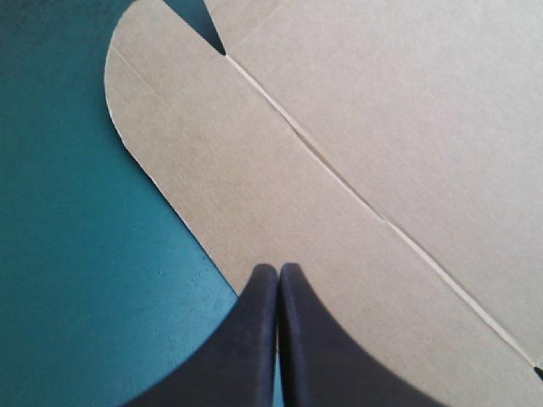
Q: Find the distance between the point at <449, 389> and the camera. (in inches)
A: about 9.6 in
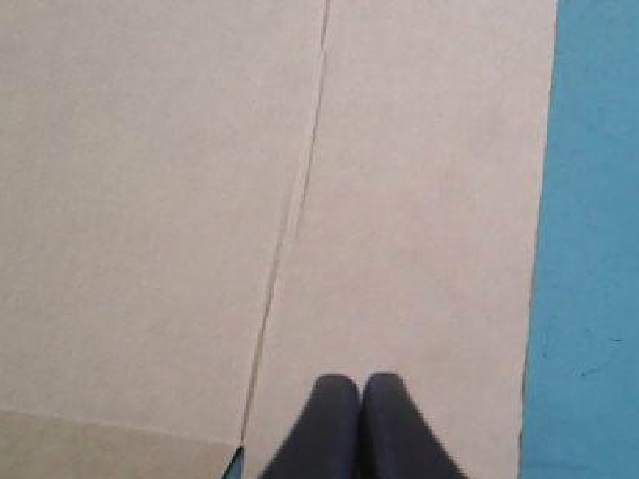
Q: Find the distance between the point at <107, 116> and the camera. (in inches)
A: about 12.8 in
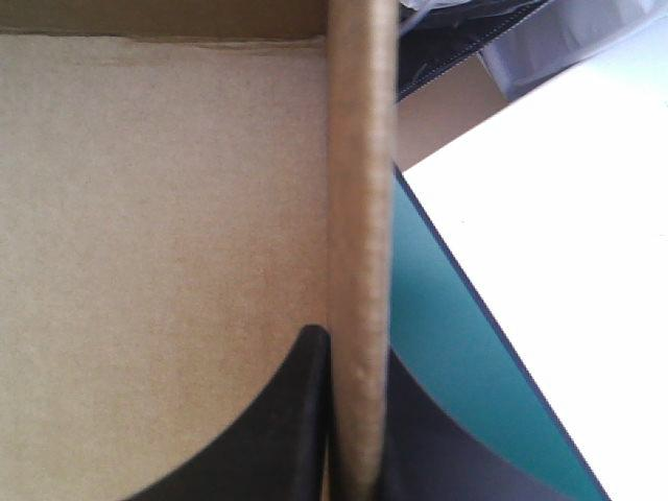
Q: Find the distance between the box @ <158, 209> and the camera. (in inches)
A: about 6.7 in
